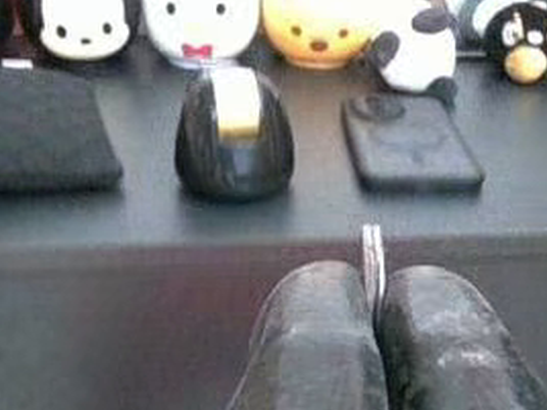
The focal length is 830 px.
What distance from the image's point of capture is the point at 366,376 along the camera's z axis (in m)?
0.07

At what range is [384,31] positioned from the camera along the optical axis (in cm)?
68.3

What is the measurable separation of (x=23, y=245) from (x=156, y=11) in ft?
1.06

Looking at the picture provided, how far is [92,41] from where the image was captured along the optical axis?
0.69 m

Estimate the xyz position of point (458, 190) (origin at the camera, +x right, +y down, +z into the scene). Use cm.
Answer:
(11.2, -0.8, 50.0)

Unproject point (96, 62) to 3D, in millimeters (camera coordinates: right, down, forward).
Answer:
(-151, -121, 727)

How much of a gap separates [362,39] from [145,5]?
18.6 centimetres

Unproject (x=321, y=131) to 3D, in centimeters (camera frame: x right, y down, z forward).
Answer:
(3.4, -5.1, 59.1)

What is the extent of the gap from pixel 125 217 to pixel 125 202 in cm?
1.7

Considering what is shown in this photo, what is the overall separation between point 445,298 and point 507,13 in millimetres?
711

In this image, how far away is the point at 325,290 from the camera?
0.269 feet

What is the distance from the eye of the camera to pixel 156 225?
46.1 centimetres

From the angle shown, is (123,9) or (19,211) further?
(123,9)

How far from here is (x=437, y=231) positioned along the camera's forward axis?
0.46 m

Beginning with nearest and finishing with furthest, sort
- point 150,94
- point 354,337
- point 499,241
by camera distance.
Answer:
point 354,337
point 499,241
point 150,94

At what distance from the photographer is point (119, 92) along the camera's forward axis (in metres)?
0.66

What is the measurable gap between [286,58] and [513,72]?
7.82 inches

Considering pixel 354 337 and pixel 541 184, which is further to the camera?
pixel 541 184

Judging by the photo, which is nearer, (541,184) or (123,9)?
(541,184)

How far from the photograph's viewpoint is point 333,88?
0.68 meters

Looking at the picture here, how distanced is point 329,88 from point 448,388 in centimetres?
62.0

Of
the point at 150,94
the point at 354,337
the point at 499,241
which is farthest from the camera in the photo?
the point at 150,94

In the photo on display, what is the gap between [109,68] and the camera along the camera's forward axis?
2.334 ft
